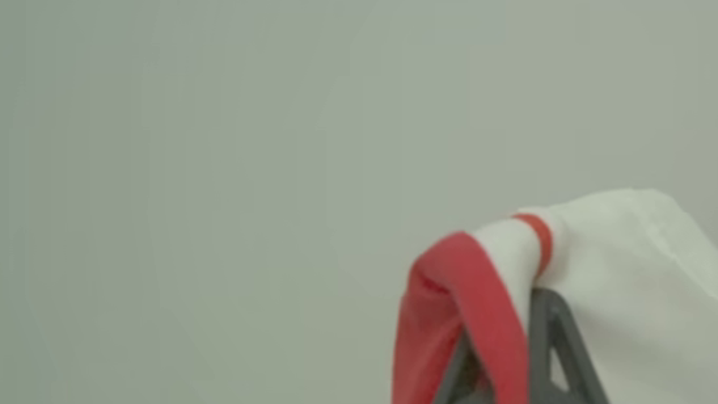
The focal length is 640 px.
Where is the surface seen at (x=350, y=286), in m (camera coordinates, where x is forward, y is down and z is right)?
(0.437, 0.058, -0.005)

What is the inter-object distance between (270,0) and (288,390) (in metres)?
0.256

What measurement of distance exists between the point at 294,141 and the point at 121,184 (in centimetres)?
11.2

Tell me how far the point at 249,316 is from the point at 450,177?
16.2cm

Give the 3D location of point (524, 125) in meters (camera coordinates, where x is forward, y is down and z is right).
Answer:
(0.430, -0.053, 0.112)

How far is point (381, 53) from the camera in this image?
17.41 inches

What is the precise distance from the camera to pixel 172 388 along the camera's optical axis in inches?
17.16

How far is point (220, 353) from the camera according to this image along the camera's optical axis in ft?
1.430

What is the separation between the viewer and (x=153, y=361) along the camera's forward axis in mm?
437

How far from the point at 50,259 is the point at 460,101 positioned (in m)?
0.283

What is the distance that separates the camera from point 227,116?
1.475 ft

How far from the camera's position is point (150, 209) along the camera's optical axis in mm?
448

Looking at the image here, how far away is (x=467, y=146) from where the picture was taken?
433mm

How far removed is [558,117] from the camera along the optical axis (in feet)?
1.403

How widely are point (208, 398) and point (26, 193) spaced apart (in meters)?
0.173

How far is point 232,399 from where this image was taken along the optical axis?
1.424 feet

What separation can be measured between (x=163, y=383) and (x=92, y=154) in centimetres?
15.4

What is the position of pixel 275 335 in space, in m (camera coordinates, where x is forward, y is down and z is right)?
(0.435, 0.089, -0.055)
